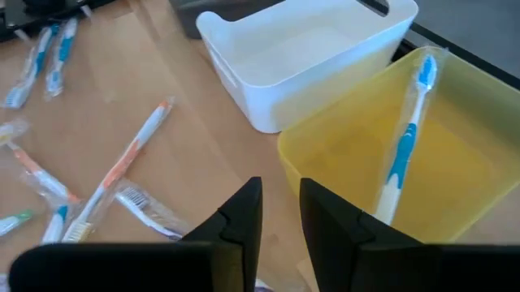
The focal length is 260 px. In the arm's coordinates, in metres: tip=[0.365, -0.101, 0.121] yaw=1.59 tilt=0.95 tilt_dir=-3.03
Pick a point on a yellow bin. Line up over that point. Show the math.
Yellow bin: at (463, 174)
Going straight down, the gripper lands at: (290, 255)
Gap right in the picture ≈ 0.163 m
Gap up in the picture ≈ 0.068 m
Picture right, in the arm's axes = (cos(yaw), sin(yaw)) = (cos(1.59), sin(1.59)) = (-0.019, 1.000)
Picture up, in the arm's axes = (-sin(yaw), cos(yaw)) = (-1.000, -0.019)
Move = gap right × picture right + gap up × picture up = 0.163 × (-0.019, 1.000) + 0.068 × (-1.000, -0.019) = (-0.071, 0.162) m
Goal = tip + move = (0.365, -0.101) + (-0.071, 0.162) = (0.294, 0.061) m
Length of the move = √((-0.071)² + 0.162²) = 0.177 m
Lined up already (within 0.02 m)? 0.177 ≥ 0.02, so no
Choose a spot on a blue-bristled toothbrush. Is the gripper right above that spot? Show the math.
Blue-bristled toothbrush: at (425, 79)
Going straight down, the gripper lands at: (290, 255)
Gap right in the picture ≈ 0.128 m
Gap up in the picture ≈ 0.132 m
Picture right, in the arm's axes = (cos(yaw), sin(yaw)) = (cos(1.59), sin(1.59)) = (-0.019, 1.000)
Picture up, in the arm's axes = (-sin(yaw), cos(yaw)) = (-1.000, -0.019)
Move = gap right × picture right + gap up × picture up = 0.128 × (-0.019, 1.000) + 0.132 × (-1.000, -0.019) = (-0.134, 0.125) m
Goal = tip + move = (0.365, -0.101) + (-0.134, 0.125) = (0.231, 0.024) m
Length of the move = √((-0.134)² + 0.125²) = 0.183 m
Lined up (within 0.02 m)? 0.183 ≥ 0.02, so no
